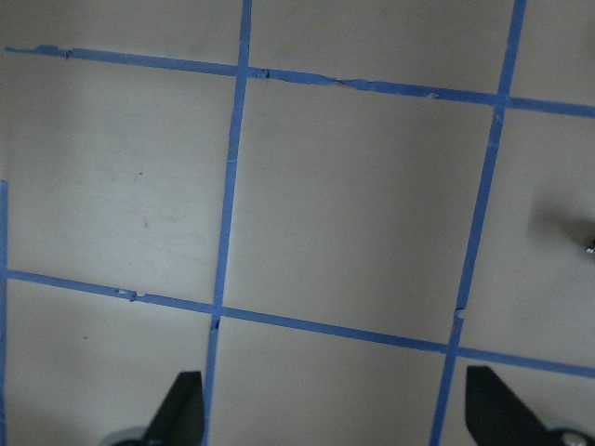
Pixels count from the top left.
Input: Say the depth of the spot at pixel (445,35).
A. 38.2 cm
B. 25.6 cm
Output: A.
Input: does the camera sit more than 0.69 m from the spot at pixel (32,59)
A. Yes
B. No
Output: B.
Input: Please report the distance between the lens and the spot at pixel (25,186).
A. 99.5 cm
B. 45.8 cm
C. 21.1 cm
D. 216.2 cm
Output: B.
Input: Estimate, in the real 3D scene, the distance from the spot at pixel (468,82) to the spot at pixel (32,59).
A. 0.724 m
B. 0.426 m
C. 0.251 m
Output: B.
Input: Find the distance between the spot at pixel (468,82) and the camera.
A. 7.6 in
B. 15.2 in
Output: B.
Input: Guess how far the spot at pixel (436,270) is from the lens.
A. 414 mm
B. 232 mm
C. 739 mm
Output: A.
